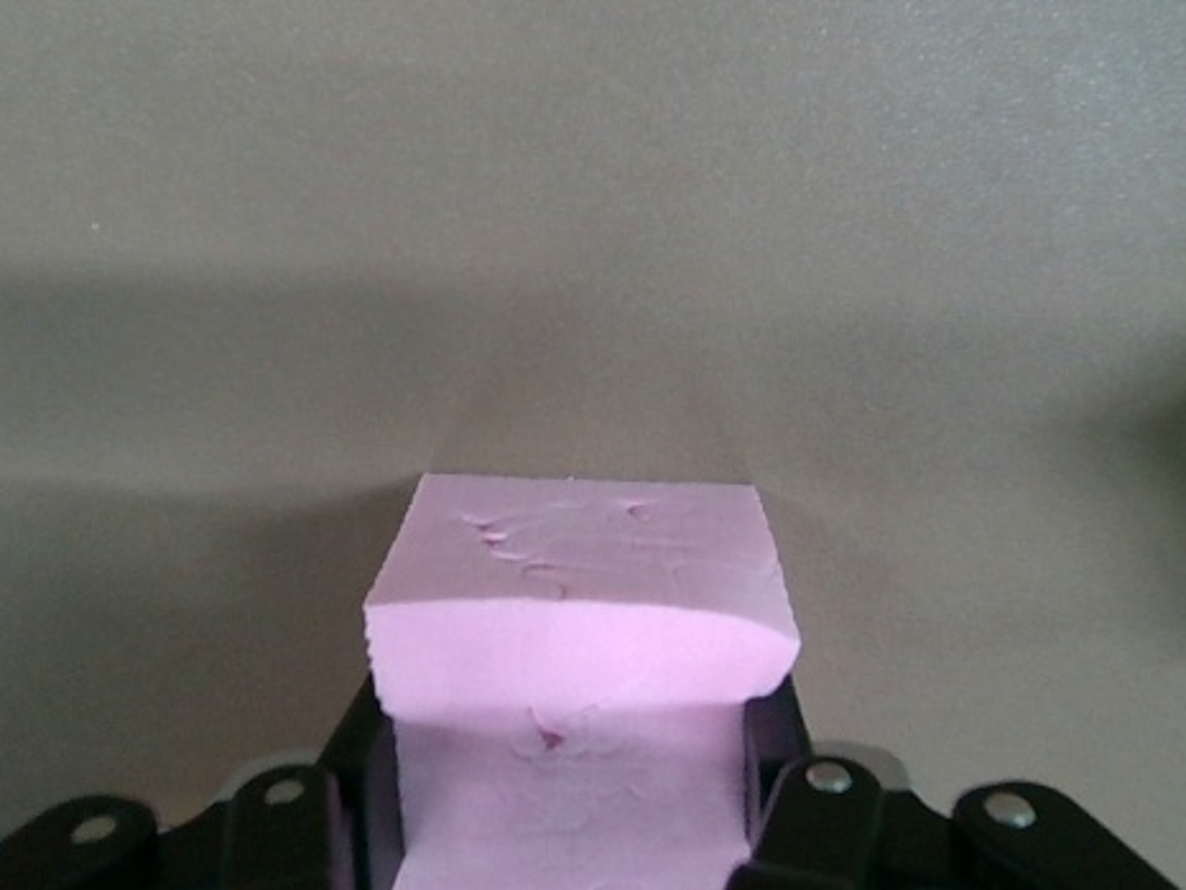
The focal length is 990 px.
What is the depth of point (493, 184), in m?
0.18
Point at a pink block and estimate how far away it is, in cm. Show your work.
Pixel: (575, 636)
Opposite edges: (386, 707), (738, 707)
Size in the image = 738 − 386 = 352 px
Real size ≈ 4.7 cm
Distance from the camera = focal length × real size ÷ size in the image = 990 × 4.7 ÷ 352 = 13.2 cm
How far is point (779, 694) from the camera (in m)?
0.14
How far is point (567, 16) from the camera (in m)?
0.18
